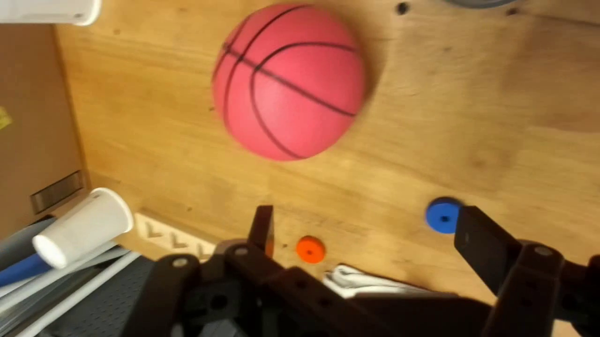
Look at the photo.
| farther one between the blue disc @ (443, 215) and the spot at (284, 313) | The blue disc @ (443, 215). |
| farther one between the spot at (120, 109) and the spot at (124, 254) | The spot at (124, 254). |
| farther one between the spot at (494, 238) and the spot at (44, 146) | The spot at (44, 146). |
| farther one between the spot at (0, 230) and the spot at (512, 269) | The spot at (0, 230). |
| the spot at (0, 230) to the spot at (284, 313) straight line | 53.9 cm. |
